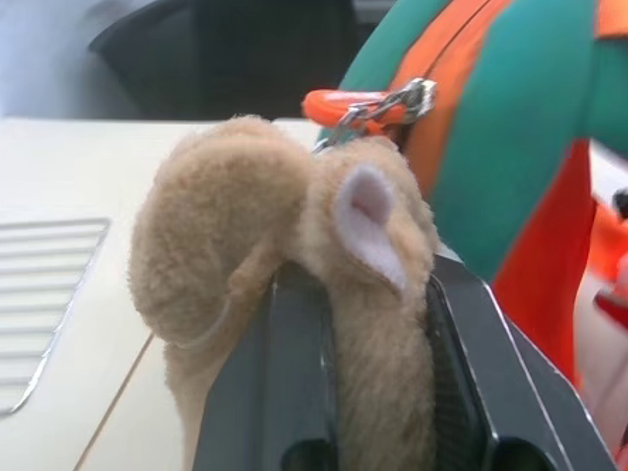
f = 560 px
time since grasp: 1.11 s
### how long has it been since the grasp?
it's been 1.11 s since the grasp.

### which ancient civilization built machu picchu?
the inca

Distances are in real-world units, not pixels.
### Judging from the image, how far is point 197,149 from point 347,347?
3.8 cm

### is point 526,409 further away than 9 cm from cam
no

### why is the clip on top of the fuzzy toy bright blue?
it's not blue, it's orange.

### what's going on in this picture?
a dark gripper has hold of a fuzzy tan plush keychain over a pale table, with a green, orange and red item beside it and a metal wire rack off to the left.

### Can you measure the tan plush toy seen at 272,269 to point 488,385?
3.5 cm

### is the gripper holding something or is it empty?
it's holding a tan plush toy between its dark jaws.

### Please determine whether point 197,149 is closer to the camera than point 488,385.
no

